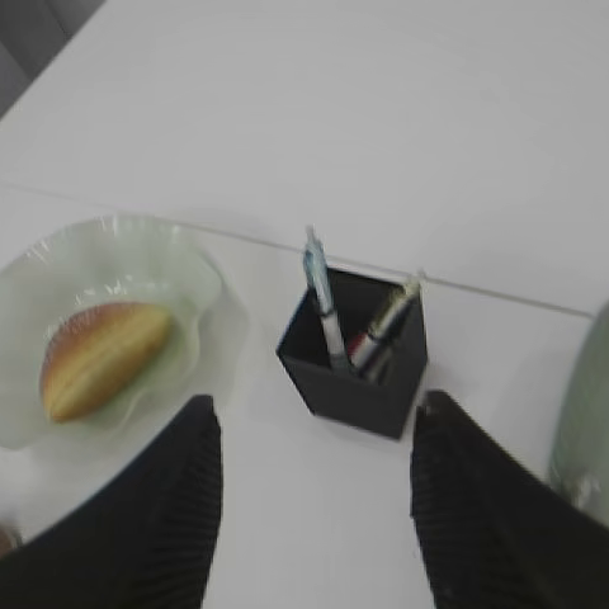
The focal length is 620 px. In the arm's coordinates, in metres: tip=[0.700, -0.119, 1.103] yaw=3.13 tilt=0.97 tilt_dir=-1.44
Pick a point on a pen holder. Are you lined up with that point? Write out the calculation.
Pen holder: pixel (374, 406)
Spot straight below the gripper: (412, 573)
Gap right in the image ~ -0.012 m
Gap up in the image ~ 0.092 m
Image right, in the arm's axes = (cos(yaw), sin(yaw)) = (cos(3.13), sin(3.13)) = (-1.000, 0.012)
Image up, in the arm's axes = (-sin(yaw), cos(yaw)) = (-0.012, -1.000)
Move = gap right * image right + gap up * image up = -0.012 * (-1.000, 0.012) + 0.092 * (-0.012, -1.000) = (0.011, -0.092) m
New position = tip + move = (0.700, -0.119) + (0.011, -0.092) = (0.711, -0.211) m
Distance to move = sqrt(0.011**2 + (-0.092)**2) = 0.093 m
Lined up (within 0.02 m)? 0.093 >= 0.02, so no
